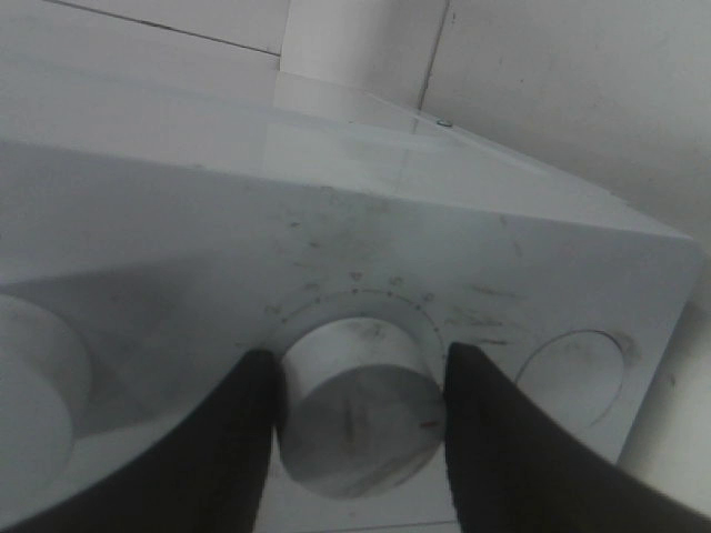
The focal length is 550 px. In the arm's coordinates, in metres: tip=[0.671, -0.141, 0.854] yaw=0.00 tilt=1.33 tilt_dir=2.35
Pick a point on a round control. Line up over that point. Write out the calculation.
Round control: pixel (33, 379)
Going straight down, the gripper lands at: (356, 388)
Gap right in the picture: about 0.003 m
Gap up in the picture: about -0.001 m
Picture right, in the arm's axes = (cos(yaw), sin(yaw)) = (cos(0.00), sin(0.00)) = (1.000, 0.000)
Picture up, in the arm's axes = (-sin(yaw), cos(yaw)) = (0.000, 1.000)
Move = gap right * picture right + gap up * picture up = 0.003 * (1.000, 0.000) + (-0.001) * (0.000, 1.000) = (0.003, -0.001) m
Target = tip + move = (0.671, -0.141) + (0.003, -0.001) = (0.674, -0.142) m
Distance to move = sqrt(0.003^2 + (-0.001)^2) = 0.003 m
Lined up to begin with (within 0.02 m)? 0.003 < 0.02, so yes
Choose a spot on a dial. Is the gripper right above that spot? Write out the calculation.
Dial: pixel (358, 405)
Going straight down, the gripper lands at: (356, 388)
Gap right in the picture: about 0.011 m
Gap up in the picture: about -0.004 m
Picture right, in the arm's axes = (cos(yaw), sin(yaw)) = (cos(0.00), sin(0.00)) = (1.000, 0.000)
Picture up, in the arm's axes = (-sin(yaw), cos(yaw)) = (0.000, 1.000)
Move = gap right * picture right + gap up * picture up = 0.011 * (1.000, 0.000) + (-0.004) * (0.000, 1.000) = (0.011, -0.004) m
Target = tip + move = (0.671, -0.141) + (0.011, -0.004) = (0.682, -0.145) m
Distance to move = sqrt(0.011^2 + (-0.004)^2) = 0.012 m
Lined up (within 0.02 m)? 0.012 < 0.02, so yes
